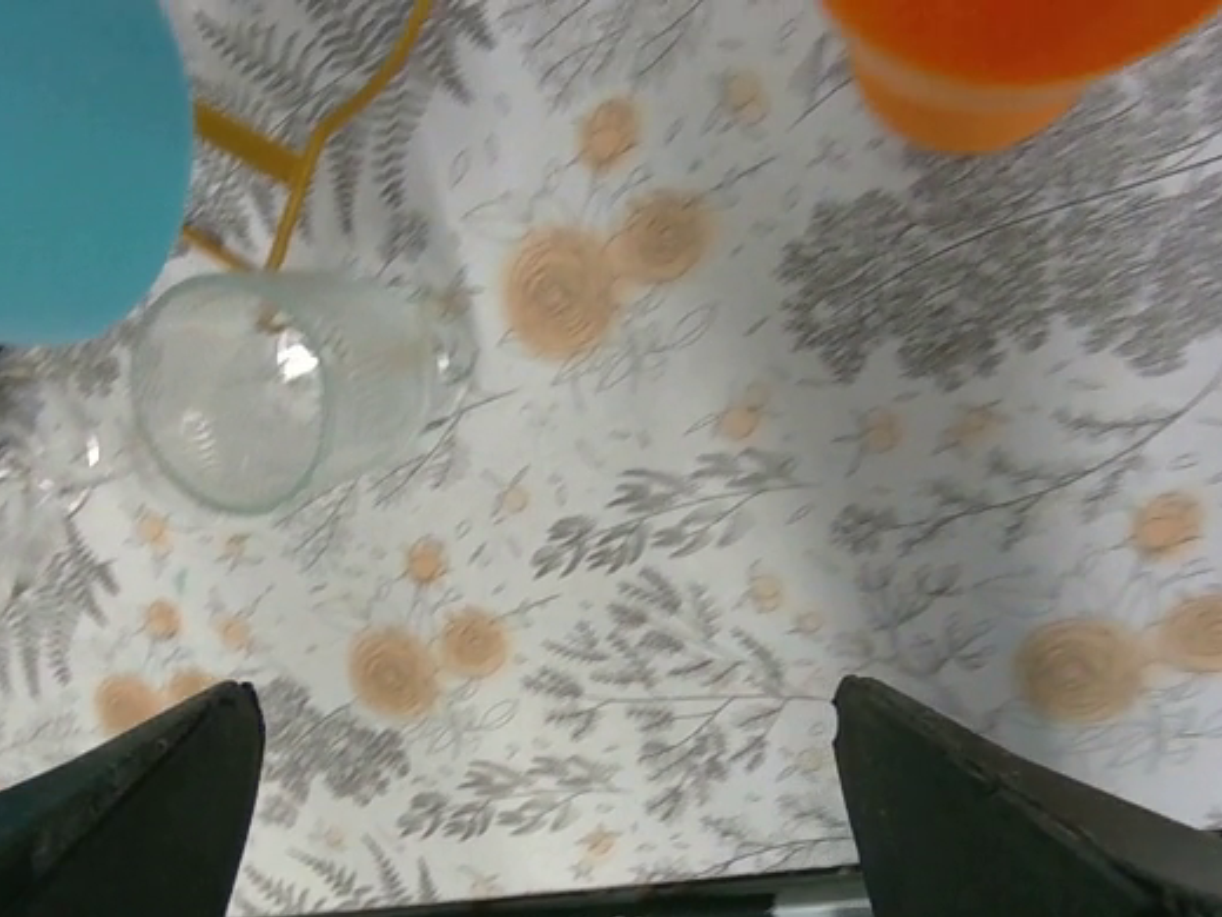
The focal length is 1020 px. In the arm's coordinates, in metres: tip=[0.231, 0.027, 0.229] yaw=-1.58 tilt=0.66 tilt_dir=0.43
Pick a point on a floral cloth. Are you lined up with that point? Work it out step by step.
Floral cloth: pixel (1035, 429)
Going straight down, the gripper lands at: (752, 453)
Gap right in the image ≈ 0.090 m
Gap up in the image ≈ 0.013 m
Image right, in the arm's axes = (cos(yaw), sin(yaw)) = (cos(-1.58), sin(-1.58)) = (-0.009, -1.000)
Image up, in the arm's axes = (-sin(yaw), cos(yaw)) = (1.000, -0.009)
Move = gap right × image right + gap up × image up = 0.090 × (-0.009, -1.000) + 0.013 × (1.000, -0.009) = (0.012, -0.090) m
Target = tip + move = (0.231, 0.027) + (0.012, -0.090) = (0.243, -0.063) m
Distance to move = √(0.012² + (-0.090)²) = 0.091 m
Lined up (within 0.02 m)? 0.091 ≥ 0.02, so no
